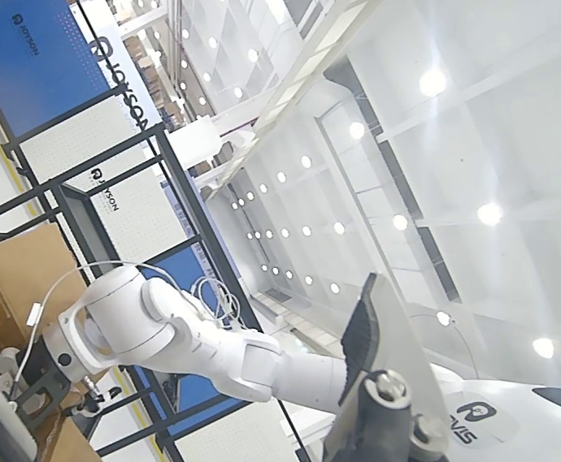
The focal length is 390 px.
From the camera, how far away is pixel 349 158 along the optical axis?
701.7 centimetres

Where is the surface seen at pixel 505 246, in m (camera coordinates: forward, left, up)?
(6.083, -3.006, -0.226)

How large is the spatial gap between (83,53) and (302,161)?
196.78 inches

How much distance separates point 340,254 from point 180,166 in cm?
687.4

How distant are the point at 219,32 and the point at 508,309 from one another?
6270 mm

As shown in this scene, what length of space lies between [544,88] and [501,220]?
1.678 metres

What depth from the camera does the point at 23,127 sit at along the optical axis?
2.821m

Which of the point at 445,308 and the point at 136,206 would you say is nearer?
the point at 136,206

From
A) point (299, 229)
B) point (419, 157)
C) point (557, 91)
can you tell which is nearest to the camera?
point (557, 91)

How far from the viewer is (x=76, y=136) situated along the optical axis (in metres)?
2.949

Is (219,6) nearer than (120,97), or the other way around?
(120,97)

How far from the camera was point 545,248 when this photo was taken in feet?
18.835

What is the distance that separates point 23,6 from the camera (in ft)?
9.141

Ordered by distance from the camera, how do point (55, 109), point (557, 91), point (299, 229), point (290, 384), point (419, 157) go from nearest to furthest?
1. point (290, 384)
2. point (55, 109)
3. point (557, 91)
4. point (419, 157)
5. point (299, 229)

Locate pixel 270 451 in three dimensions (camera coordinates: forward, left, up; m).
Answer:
(3.221, 0.059, -1.861)

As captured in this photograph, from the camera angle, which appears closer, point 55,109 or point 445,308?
point 55,109

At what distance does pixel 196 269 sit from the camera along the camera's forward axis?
3.169 metres

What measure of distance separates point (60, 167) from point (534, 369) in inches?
271.05

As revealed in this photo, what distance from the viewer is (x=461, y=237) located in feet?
21.388

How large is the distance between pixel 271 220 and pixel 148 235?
4700 mm

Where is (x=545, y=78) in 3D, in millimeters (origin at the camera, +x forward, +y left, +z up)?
(5411, -3085, 1795)

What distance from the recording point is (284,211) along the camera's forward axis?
7.769m

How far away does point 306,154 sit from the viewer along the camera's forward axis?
24.526 feet
